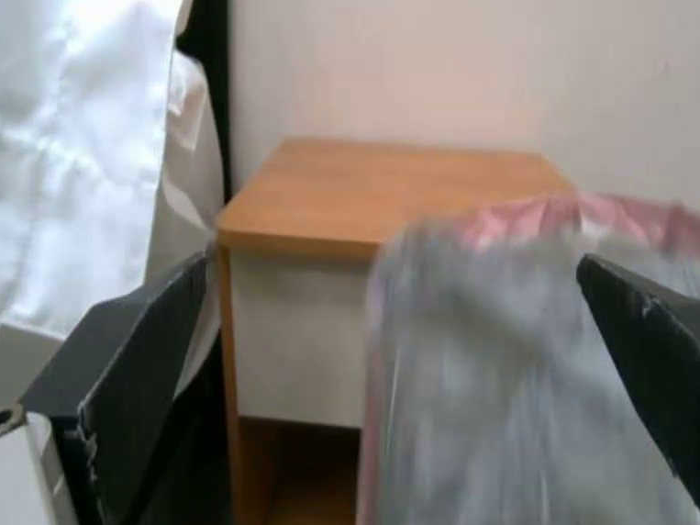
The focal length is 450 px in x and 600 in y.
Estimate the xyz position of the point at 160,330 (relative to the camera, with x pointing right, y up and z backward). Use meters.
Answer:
(-0.042, -0.011, -0.100)

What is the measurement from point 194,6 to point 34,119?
0.526 meters

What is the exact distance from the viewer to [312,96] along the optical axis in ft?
2.287

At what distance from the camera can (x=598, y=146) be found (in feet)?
2.247

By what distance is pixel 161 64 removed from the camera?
0.147 m

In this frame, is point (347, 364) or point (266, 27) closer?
point (347, 364)

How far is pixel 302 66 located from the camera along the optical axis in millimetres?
686

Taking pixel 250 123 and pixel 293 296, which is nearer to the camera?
pixel 293 296

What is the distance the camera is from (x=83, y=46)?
0.147 meters

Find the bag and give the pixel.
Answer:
[534, 404]

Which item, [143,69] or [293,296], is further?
[293,296]

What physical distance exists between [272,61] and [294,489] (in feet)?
1.604

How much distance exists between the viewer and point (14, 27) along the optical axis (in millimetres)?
141

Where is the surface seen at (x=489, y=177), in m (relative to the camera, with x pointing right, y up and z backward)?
(0.176, 0.080, -0.564)

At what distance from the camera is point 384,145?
2.265 feet

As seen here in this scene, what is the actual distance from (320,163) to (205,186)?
0.146 meters

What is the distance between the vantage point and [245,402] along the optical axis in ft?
1.530

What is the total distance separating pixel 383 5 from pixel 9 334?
60.6 centimetres
